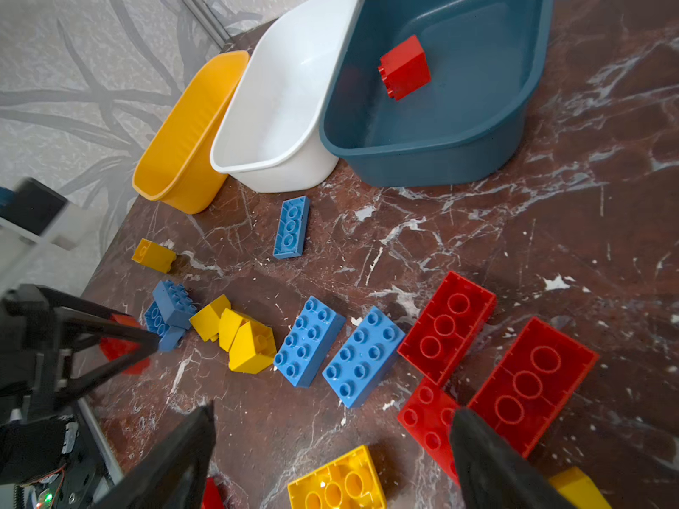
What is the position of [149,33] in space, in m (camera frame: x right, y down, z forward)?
(-0.416, -0.452, 0.612)

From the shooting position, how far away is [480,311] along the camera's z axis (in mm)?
187

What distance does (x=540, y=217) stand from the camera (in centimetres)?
20.6

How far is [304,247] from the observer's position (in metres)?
0.303

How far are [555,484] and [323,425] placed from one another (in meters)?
0.144

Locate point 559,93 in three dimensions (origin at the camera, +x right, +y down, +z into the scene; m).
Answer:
(0.172, -0.119, 0.233)

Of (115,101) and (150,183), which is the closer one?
(150,183)

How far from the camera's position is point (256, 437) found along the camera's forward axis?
0.246 metres

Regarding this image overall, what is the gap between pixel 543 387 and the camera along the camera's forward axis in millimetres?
156

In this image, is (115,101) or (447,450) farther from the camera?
(115,101)

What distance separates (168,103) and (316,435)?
0.753 metres

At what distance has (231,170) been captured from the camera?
0.305 meters

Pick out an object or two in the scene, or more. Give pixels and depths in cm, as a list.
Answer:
- yellow lego [339, 482]: 18.3 cm

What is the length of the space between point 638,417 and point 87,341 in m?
0.367

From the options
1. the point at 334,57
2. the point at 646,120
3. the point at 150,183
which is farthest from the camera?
the point at 150,183

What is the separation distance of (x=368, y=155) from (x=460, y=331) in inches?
5.23

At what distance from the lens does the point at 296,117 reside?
39.9 cm

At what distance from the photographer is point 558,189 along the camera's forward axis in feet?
0.681
